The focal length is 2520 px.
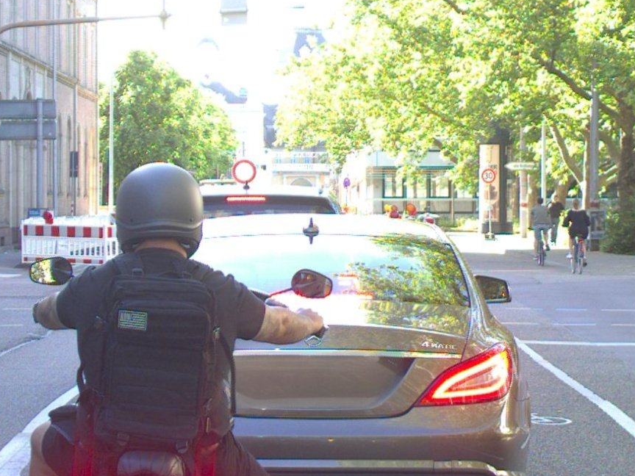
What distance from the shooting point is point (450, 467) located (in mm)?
9901

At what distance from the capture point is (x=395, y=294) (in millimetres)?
10841

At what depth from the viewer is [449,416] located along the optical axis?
32.2 feet

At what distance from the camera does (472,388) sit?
1009 cm

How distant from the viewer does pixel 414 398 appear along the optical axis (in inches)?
391

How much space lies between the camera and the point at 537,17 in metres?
72.4

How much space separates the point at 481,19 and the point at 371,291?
6950 cm

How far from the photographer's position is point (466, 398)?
997 cm

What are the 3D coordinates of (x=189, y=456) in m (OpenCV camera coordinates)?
(-0.36, 0.60, 7.01)

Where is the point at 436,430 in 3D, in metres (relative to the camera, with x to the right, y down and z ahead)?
(0.47, 0.75, 9.89)

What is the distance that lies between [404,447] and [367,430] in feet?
0.55

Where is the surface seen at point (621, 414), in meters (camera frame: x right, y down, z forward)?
(2.18, 1.26, 18.04)

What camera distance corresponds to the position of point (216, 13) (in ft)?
177

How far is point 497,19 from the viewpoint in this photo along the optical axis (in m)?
74.6
